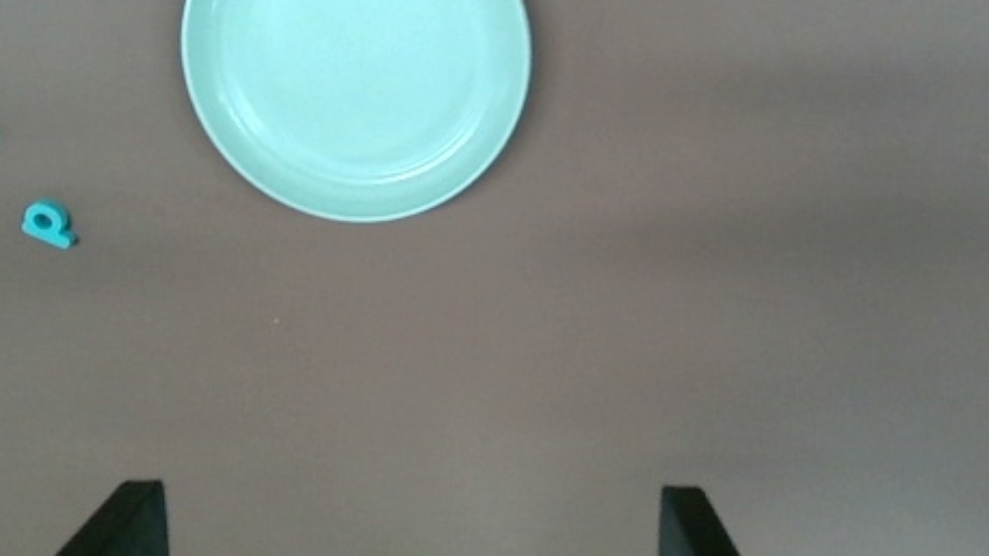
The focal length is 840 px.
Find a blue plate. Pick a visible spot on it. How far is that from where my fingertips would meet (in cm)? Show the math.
Where the fingertips would meet: at (422, 505), depth ≈ 16.4 cm
Blue plate: at (358, 29), depth ≈ 49.1 cm
Ahead = object depth - fingertip depth = 49.1 - 16.4 = 32.7 cm
Right of the fingertips ≈ -5.9 cm
Down from the fingertips ≈ -16.0 cm
Total distance = √(ahead² + right² + down²) = √(32.7² + (-5.9)² + (-16.0)²) = 36.9 cm
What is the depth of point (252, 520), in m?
0.621
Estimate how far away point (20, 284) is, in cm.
55.7
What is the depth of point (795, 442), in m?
0.591
